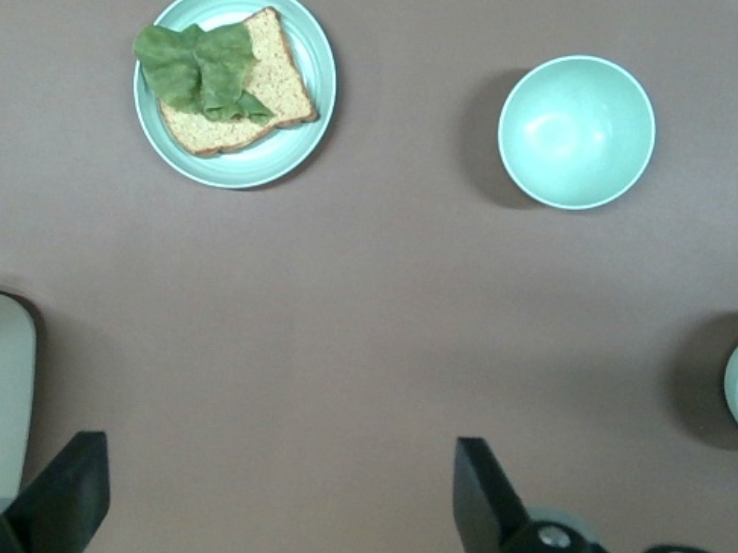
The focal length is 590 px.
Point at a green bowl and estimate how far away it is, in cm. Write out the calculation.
Pixel: (576, 119)
Edges: (542, 201), (611, 62)
Size in the image = √((611 − 542)² + (201 − 62)²) = 155 px
Real size ≈ 13.3 cm
Depth = focal length × real size ÷ size in the image = 590 × 13.3 ÷ 155 = 50.6 cm
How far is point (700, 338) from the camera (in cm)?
56.6
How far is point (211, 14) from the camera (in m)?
0.586
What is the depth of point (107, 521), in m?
0.635
